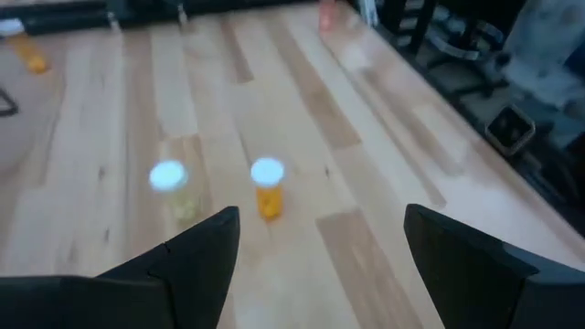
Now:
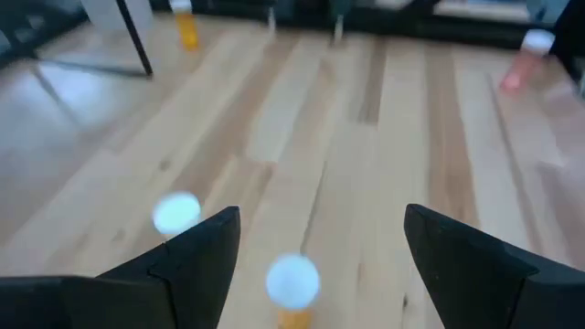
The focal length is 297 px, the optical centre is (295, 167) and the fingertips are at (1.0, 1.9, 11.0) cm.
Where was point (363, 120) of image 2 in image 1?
[242, 80]
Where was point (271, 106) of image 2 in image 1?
[164, 94]
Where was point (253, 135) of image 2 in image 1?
[165, 121]
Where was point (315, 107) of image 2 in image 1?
[201, 83]
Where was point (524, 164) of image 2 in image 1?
[354, 73]
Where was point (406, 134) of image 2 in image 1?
[276, 79]
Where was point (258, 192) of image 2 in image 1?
[197, 157]
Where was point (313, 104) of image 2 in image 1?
[198, 81]
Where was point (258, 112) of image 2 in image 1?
[156, 103]
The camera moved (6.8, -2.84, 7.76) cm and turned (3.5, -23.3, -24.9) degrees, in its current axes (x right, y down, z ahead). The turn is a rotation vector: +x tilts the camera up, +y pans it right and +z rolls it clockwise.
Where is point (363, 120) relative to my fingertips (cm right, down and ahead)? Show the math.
Same point in image 1: (242, 80)
Lens distortion: small
Without the rotation = (242, 80) rotated by (-3.5, 23.3, 24.9) degrees = (400, 108)
Parallax in x = 400 − 363 = 37 px
Pixels from centre = 400 − 295 = 105 px
Depth = (focal length × move right − pixels from centre × move ahead) / parallax = (297 × 6.8 − 105 × 7.76) / 37 = (2019.6 − 814.8) / 37 = 1204.8 / 37 = 32.6 cm
Right of the camera = (x − centre x) × depth / focal length = (363 − 295) × 32.6 / 297 = 7.5 cm
Down from the camera = (y − centre y) × depth / focal length = (120 − 167) × 32.6 / 297 = -5.2 cm
Offset = (right, down, depth) − fingertips = (7.5, -5.2, 32.6) − (1.0, 1.9, 11.0) = (6.5, -7.1, 21.6) cm
Is that point where the fingertips would close? no
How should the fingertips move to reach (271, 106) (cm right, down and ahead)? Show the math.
Same point in image 1: (164, 94)
Lens distortion: small
Without the rotation = (164, 94) rotated by (-3.5, 23.3, 24.9) degrees = (325, 97)
Parallax in x = 325 − 271 = 54 px
Pixels from centre = 325 − 295 = 30 px
Depth = (focal length × move right − pixels from centre × move ahead) / parallax = (297 × 6.8 − 30 × 7.76) / 54 = (2019.6 − 232.8) / 54 = 1786.8 / 54 = 33.1 cm
Right of the camera = (x − centre x) × depth / focal length = (271 − 295) × 33.1 / 297 = -2.7 cm
Down from the camera = (y − centre y) × depth / focal length = (106 − 167) × 33.1 / 297 = -6.8 cm
Offset = (right, down, depth) − fingertips = (-2.7, -6.8, 33.1) − (1.0, 1.9, 11.0) = (-3.7, -8.7, 22.1) cm
Is that point where the fingertips would close? no
